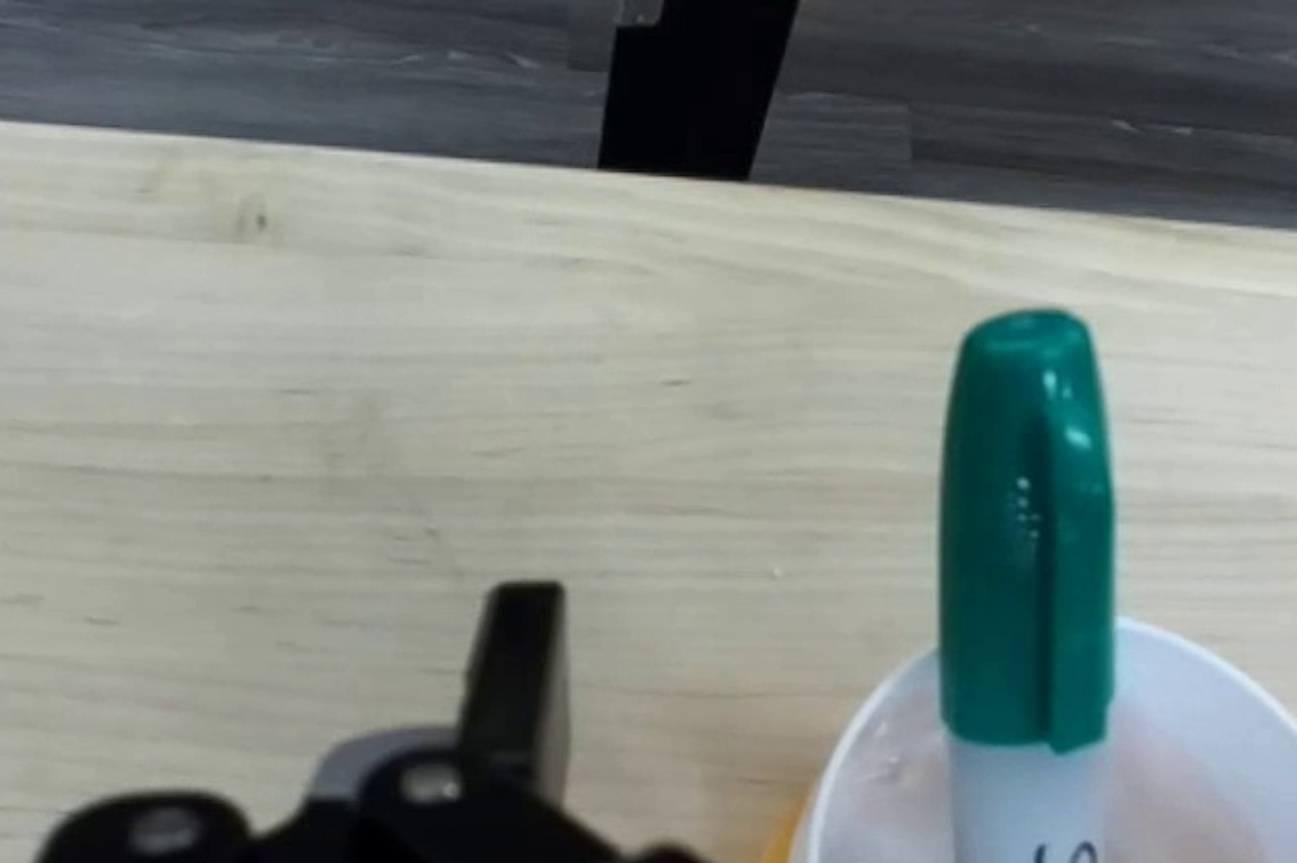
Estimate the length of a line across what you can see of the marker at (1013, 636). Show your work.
True size ≈ 2.0 cm
Edges: (940, 636), (1115, 636)
Apparent size = 1115 - 940 = 175 px
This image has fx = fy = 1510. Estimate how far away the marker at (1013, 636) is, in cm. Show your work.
Distance = focal length * true size / apparent size = 1510 * 2.0 / 175 = 17.3 cm
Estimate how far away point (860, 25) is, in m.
1.50
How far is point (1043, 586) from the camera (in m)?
0.17
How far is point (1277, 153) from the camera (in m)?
1.51
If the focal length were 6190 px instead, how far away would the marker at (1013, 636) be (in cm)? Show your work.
Distance = focal length * true size / apparent size = 6190 * 2.0 / 175 = 70.7 cm
